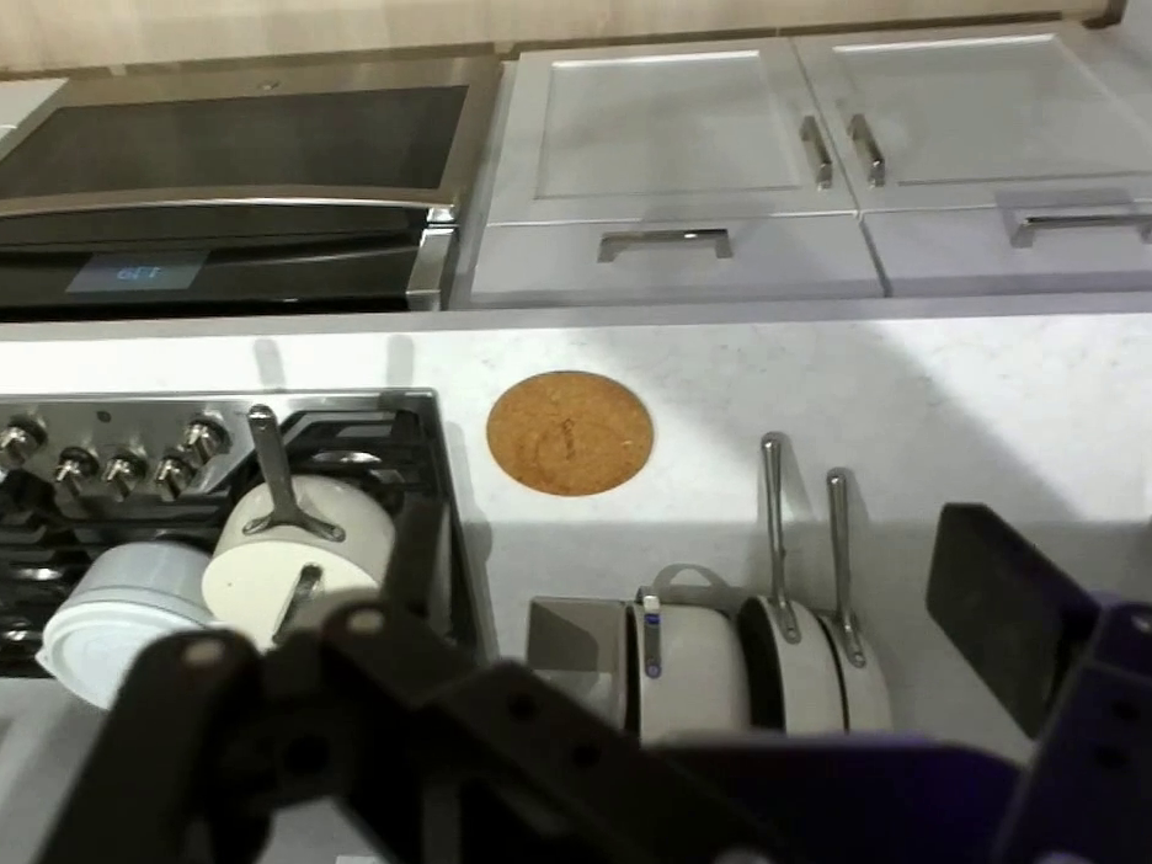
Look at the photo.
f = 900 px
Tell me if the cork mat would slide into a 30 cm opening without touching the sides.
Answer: Yes
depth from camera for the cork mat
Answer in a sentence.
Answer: I'd estimate 98.0 cm.
